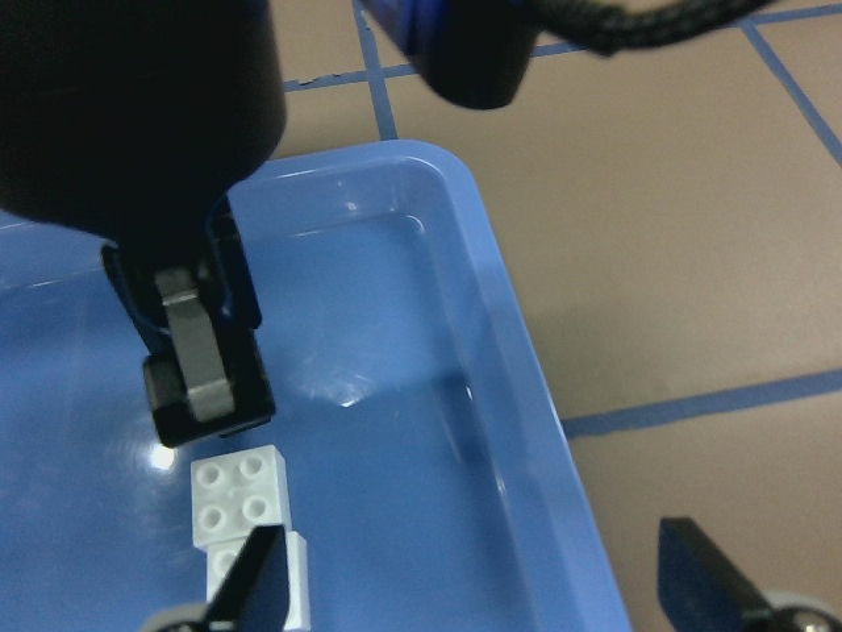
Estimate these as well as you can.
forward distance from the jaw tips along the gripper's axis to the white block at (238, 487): 0.081m
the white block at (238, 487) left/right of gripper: left
